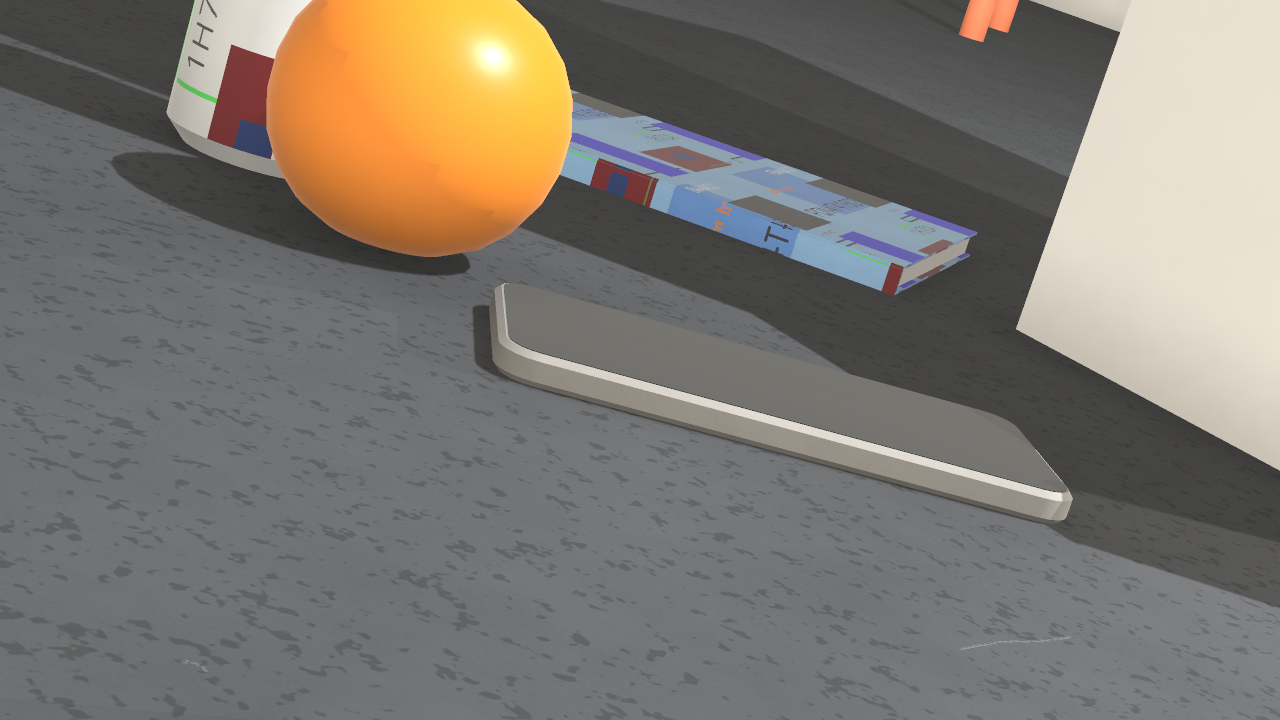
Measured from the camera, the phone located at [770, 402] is 21.4 in away.
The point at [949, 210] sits 40.9 in from the camera.
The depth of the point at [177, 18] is 35.4 in.
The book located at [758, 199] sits 32.6 in from the camera.
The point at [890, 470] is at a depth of 21.1 in.
